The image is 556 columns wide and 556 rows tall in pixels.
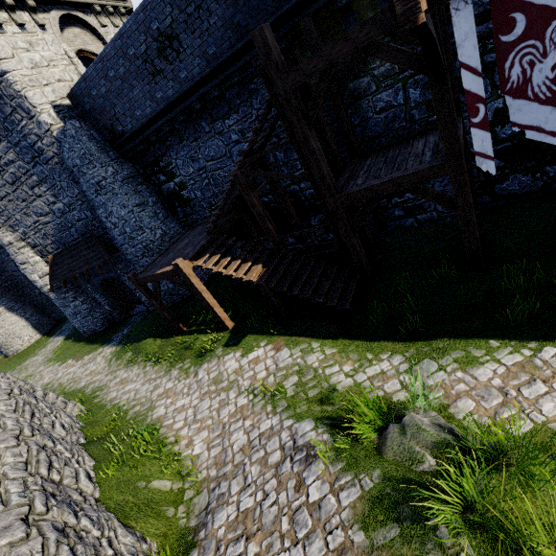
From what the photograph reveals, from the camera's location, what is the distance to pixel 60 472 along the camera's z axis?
6140mm

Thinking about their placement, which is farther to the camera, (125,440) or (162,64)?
(162,64)

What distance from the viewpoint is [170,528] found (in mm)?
6185

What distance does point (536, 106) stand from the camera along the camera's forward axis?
4.50 metres

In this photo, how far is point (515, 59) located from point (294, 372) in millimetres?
7298

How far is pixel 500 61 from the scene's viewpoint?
4.36 m

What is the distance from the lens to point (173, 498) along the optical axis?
679cm

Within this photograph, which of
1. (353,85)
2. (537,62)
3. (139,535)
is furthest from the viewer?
(353,85)

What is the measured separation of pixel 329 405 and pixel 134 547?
14.3 feet

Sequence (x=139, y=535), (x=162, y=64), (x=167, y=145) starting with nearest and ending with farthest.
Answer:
(x=139, y=535) < (x=162, y=64) < (x=167, y=145)

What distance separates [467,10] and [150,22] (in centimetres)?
1043

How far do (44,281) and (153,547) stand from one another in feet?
61.3

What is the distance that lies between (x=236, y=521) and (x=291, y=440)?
5.33 feet

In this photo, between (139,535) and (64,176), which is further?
(64,176)

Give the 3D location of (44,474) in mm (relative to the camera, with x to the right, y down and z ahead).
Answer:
(-4346, 3666, 5748)

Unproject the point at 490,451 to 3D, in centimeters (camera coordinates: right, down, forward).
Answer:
(261, 213, 362)

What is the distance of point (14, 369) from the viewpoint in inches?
906

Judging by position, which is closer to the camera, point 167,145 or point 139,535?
point 139,535

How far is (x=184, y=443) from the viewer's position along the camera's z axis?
7982 millimetres

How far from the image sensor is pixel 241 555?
4739 millimetres

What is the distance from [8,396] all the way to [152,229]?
343 inches

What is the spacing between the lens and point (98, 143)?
14137 millimetres

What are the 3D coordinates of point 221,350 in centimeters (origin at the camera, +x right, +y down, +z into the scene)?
(-192, 252, 1059)
